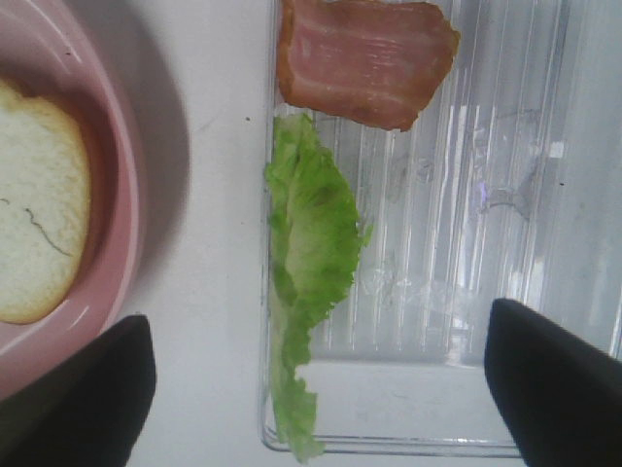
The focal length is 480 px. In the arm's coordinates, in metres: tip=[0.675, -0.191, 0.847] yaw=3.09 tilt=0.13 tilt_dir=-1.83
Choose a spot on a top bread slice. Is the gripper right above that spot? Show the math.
Top bread slice: pixel (44, 158)
Where the gripper would land: (301, 245)
Offset right in the picture ~ -0.096 m
Offset up in the picture ~ 0.035 m
Picture right, in the arm's axes = (cos(yaw), sin(yaw)) = (cos(3.09), sin(3.09)) = (-0.999, 0.052)
Picture up, in the arm's axes = (-sin(yaw), cos(yaw)) = (-0.052, -0.999)
Move = offset right * picture right + offset up * picture up = -0.096 * (-0.999, 0.052) + 0.035 * (-0.052, -0.999) = (0.094, -0.040) m
Target = tip + move = (0.675, -0.191) + (0.094, -0.040) = (0.769, -0.231) m
Distance to move = sqrt(0.094**2 + (-0.040)**2) = 0.102 m
Lined up (within 0.02 m)? 0.102 >= 0.02, so no
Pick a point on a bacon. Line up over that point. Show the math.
Bacon: pixel (367, 62)
Where the gripper would land: (301, 245)
Offset right in the picture ~ 0.026 m
Offset up in the picture ~ 0.072 m
Picture right, in the arm's axes = (cos(yaw), sin(yaw)) = (cos(3.09), sin(3.09)) = (-0.999, 0.052)
Picture up, in the arm's axes = (-sin(yaw), cos(yaw)) = (-0.052, -0.999)
Move = offset right * picture right + offset up * picture up = 0.026 * (-0.999, 0.052) + 0.072 * (-0.052, -0.999) = (-0.030, -0.071) m
Target = tip + move = (0.675, -0.191) + (-0.030, -0.071) = (0.645, -0.262) m
Distance to move = sqrt((-0.030)**2 + (-0.071)**2) = 0.077 m
Lined up before the move (within 0.02 m)? 0.077 >= 0.02, so no
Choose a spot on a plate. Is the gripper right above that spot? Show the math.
Plate: pixel (49, 53)
Where the gripper would land: (301, 245)
Offset right in the picture ~ -0.097 m
Offset up in the picture ~ 0.074 m
Picture right, in the arm's axes = (cos(yaw), sin(yaw)) = (cos(3.09), sin(3.09)) = (-0.999, 0.052)
Picture up, in the arm's axes = (-sin(yaw), cos(yaw)) = (-0.052, -0.999)
Move = offset right * picture right + offset up * picture up = -0.097 * (-0.999, 0.052) + 0.074 * (-0.052, -0.999) = (0.093, -0.079) m
Target = tip + move = (0.675, -0.191) + (0.093, -0.079) = (0.768, -0.270) m
Distance to move = sqrt(0.093**2 + (-0.079)**2) = 0.122 m
Lined up (within 0.02 m)? 0.122 >= 0.02, so no
